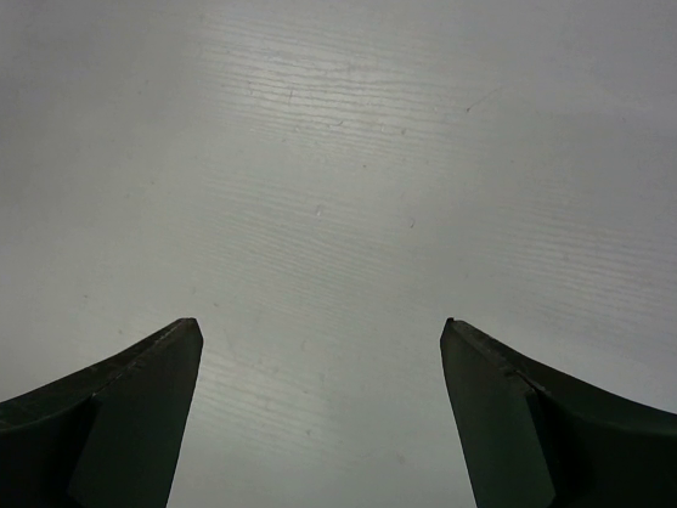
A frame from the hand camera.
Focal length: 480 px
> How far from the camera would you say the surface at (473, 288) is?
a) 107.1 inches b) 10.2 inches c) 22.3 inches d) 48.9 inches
b
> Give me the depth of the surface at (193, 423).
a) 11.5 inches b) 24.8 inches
a
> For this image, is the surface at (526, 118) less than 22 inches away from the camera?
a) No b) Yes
b
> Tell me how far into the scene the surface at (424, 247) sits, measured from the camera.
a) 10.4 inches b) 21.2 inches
a
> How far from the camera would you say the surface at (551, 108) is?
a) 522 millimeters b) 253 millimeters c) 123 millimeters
b
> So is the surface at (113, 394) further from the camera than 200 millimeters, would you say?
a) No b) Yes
a
